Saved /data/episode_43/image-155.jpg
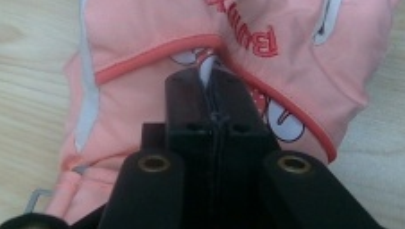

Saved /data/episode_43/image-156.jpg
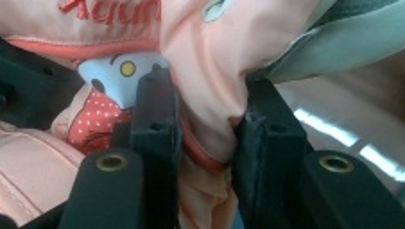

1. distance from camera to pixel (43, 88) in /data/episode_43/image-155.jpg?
Close to 17.1 centimeters.
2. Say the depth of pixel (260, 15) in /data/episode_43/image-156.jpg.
Looks like 8.0 centimeters.
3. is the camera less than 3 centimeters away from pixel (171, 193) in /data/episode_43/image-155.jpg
no
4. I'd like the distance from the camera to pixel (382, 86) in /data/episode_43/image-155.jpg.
It's 17.0 centimeters away.
